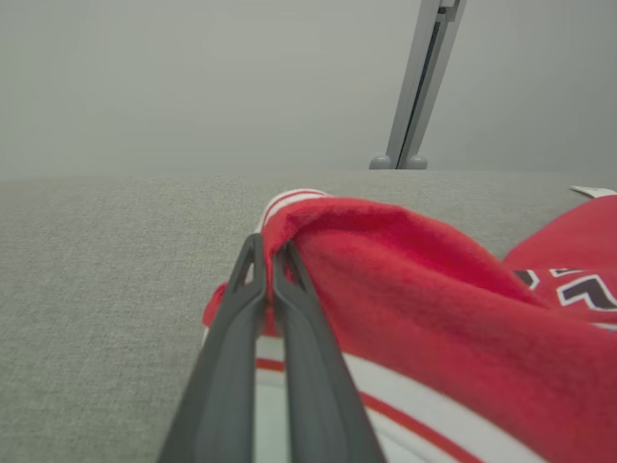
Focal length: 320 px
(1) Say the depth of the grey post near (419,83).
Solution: Approximately 566 mm.
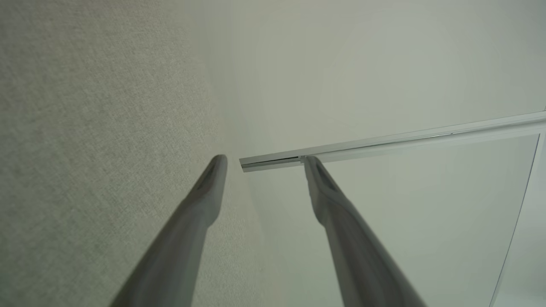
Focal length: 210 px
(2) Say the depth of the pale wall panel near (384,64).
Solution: Approximately 607 mm.
